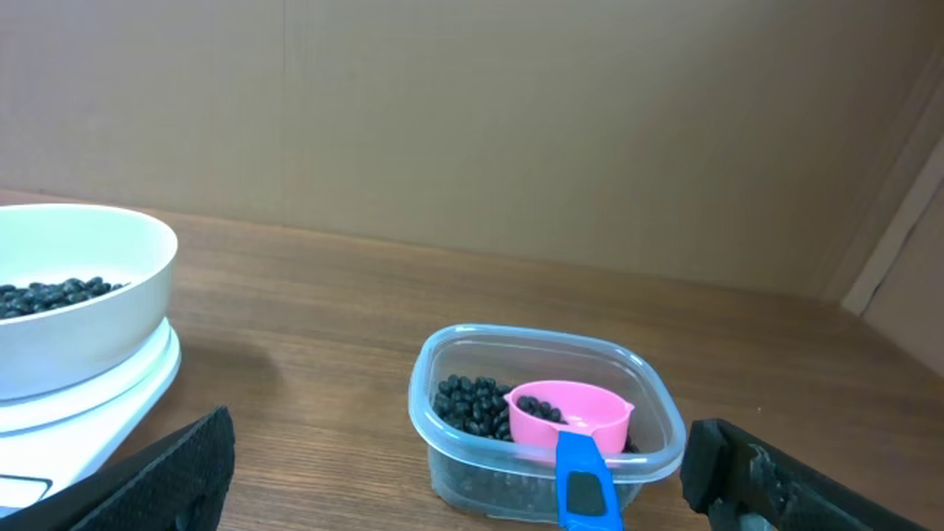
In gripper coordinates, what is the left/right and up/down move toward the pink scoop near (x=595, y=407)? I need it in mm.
right by 83, down by 144
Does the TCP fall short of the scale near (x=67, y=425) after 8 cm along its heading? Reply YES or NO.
YES
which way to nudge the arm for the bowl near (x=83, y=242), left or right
left
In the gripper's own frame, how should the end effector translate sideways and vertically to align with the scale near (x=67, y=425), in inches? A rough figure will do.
left by 9, down by 5
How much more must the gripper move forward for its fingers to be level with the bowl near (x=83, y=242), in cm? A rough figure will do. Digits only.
26
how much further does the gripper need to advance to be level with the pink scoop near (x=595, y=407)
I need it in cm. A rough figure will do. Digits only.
17
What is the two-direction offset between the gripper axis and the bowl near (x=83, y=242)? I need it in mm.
left by 292, down by 62
